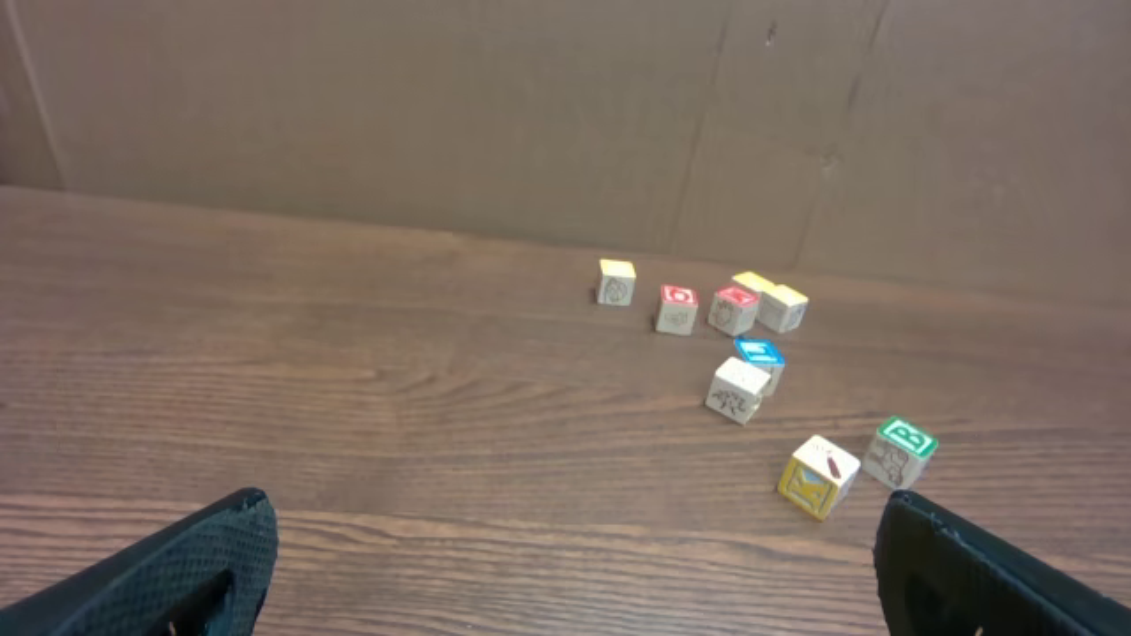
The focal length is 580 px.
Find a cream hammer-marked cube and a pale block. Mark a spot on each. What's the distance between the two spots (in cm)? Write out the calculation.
Cream hammer-marked cube: at (739, 380), depth ≈ 38.6 cm
Pale block: at (677, 311), depth ≈ 47.5 cm
Gap in the image plane ≈ 5.4 cm
Depth gap = 47.5 - 38.6 = 8.9 cm
Total distance = sqrt(gap in the image plane^2 + depth gap^2) = sqrt(5.4^2 + 8.9^2) = 10.4 cm
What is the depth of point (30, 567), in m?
0.243
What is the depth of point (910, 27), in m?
0.529
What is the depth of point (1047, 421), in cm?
44.6
